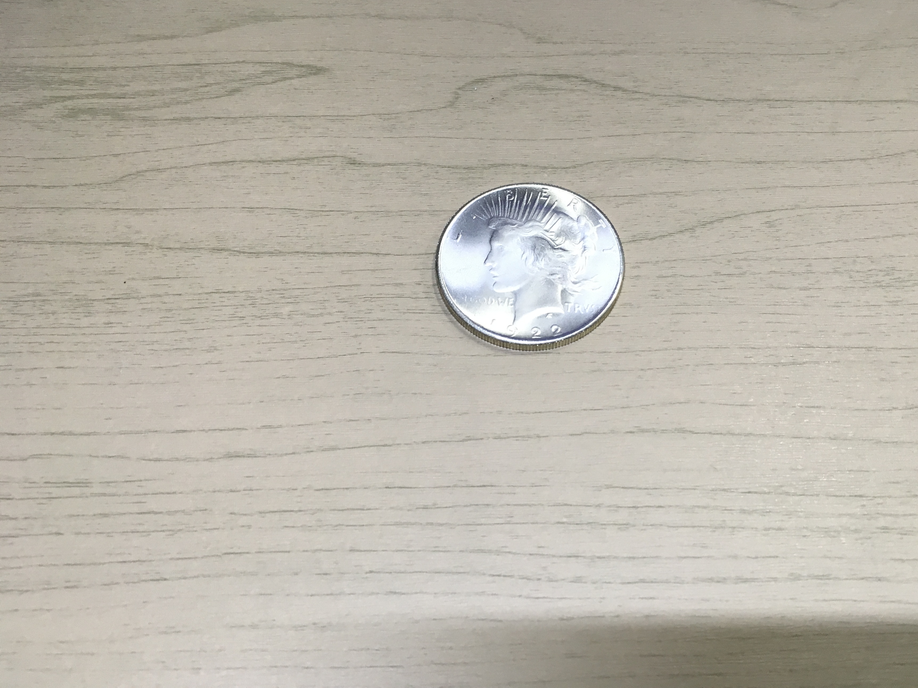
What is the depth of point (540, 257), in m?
0.180
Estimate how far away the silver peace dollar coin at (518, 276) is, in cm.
18.2
